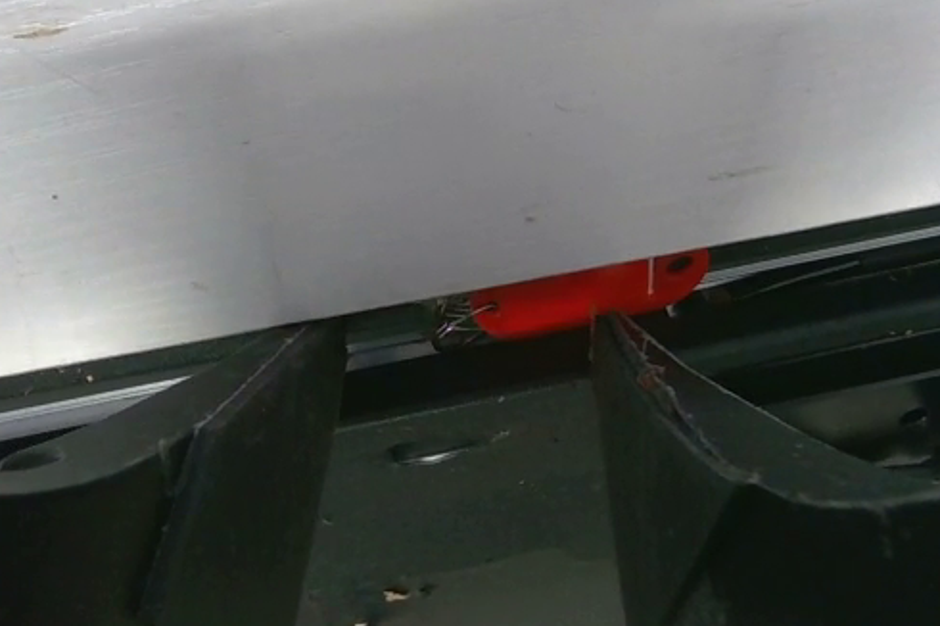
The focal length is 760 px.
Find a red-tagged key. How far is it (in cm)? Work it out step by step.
Location: (551, 304)
Opposite edges: (476, 318), (702, 276)
Apparent size = sqrt((702 - 476)**2 + (318 - 276)**2) = 230 px
True size ~ 4.5 cm
Distance from the camera = focal length * true size / apparent size = 760 * 4.5 / 230 = 14.9 cm
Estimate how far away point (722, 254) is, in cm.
14.6
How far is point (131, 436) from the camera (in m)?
0.080
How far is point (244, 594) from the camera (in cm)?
9.7
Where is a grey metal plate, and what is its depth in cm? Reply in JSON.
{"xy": [256, 45], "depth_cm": 9.2}
